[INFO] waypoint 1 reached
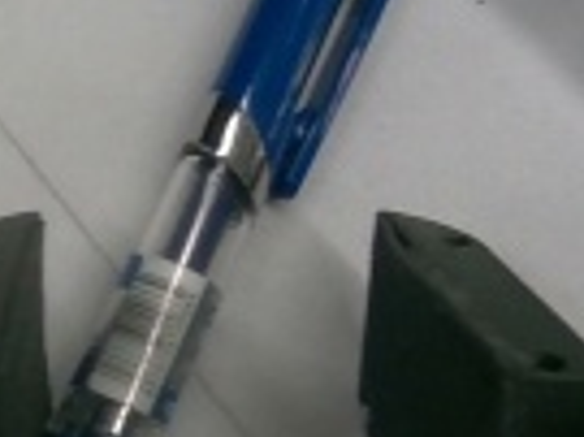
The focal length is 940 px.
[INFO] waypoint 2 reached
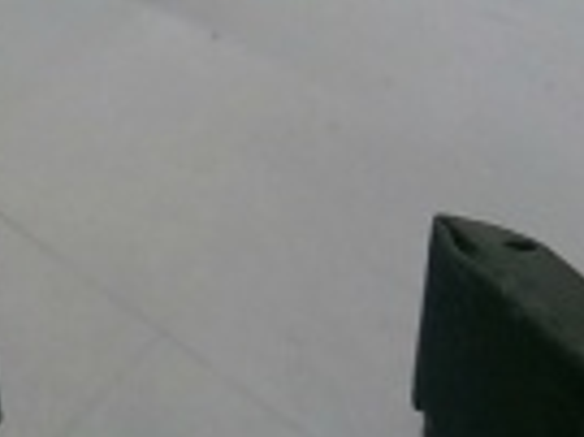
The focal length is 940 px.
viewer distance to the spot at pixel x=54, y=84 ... 8.3 inches.
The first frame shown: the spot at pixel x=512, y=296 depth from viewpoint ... 3.2 inches.
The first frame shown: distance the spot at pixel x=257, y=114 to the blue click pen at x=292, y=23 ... 0.5 inches.
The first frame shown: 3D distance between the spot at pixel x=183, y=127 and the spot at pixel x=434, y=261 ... 1.7 inches.
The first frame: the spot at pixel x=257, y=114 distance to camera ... 4.4 inches.
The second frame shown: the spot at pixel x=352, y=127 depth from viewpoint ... 8.0 inches.
